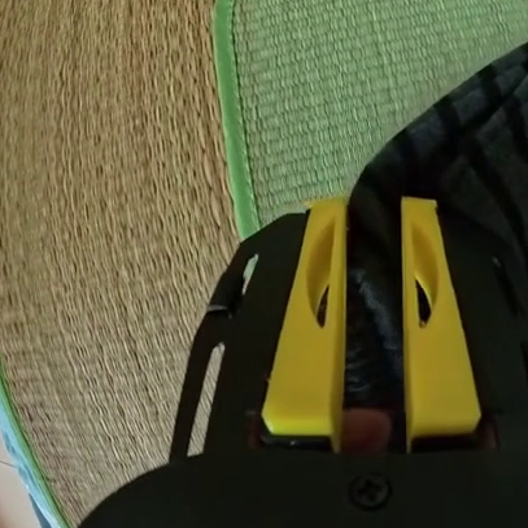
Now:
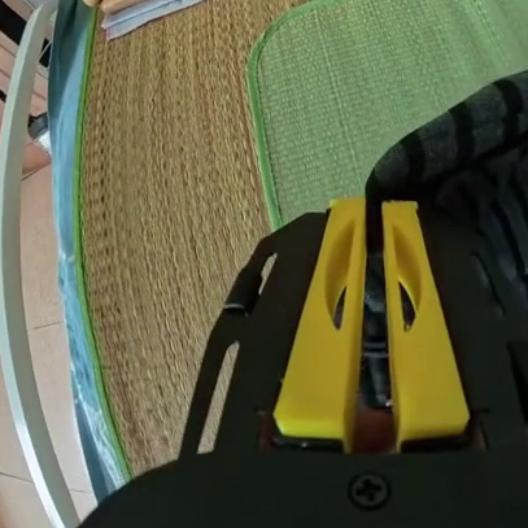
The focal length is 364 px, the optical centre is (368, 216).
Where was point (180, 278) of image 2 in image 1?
[121, 394]
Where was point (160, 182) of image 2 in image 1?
[71, 227]
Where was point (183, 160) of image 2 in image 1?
[103, 189]
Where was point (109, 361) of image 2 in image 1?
[52, 472]
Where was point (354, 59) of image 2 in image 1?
[424, 8]
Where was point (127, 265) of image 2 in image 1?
[45, 356]
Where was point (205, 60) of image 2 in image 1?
out of view
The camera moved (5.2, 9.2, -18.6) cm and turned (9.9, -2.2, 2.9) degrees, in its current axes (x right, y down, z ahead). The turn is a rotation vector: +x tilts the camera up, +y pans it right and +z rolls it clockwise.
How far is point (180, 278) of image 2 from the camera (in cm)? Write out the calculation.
In image 1: (121, 394)
Lens distortion: too large to triangulate
Depth ≈ 36.2 cm
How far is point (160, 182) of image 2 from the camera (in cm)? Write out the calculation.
In image 1: (71, 227)
Lens distortion: too large to triangulate
Depth ≈ 38.7 cm
